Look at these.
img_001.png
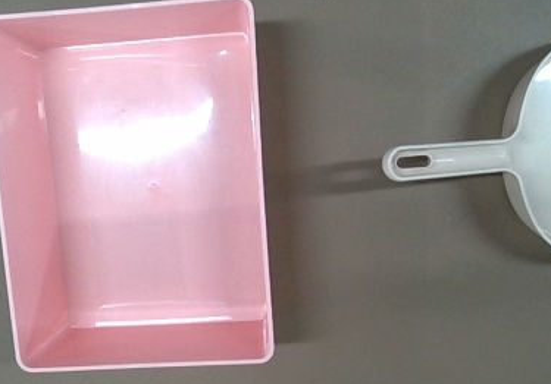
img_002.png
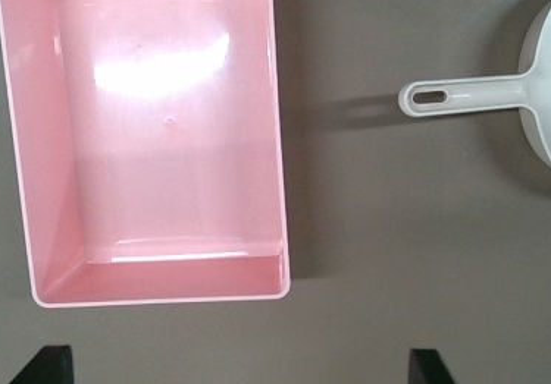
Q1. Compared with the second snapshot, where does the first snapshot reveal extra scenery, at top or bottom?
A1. Top

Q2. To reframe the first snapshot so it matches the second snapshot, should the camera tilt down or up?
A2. Down

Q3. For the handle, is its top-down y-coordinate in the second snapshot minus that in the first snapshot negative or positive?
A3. Negative

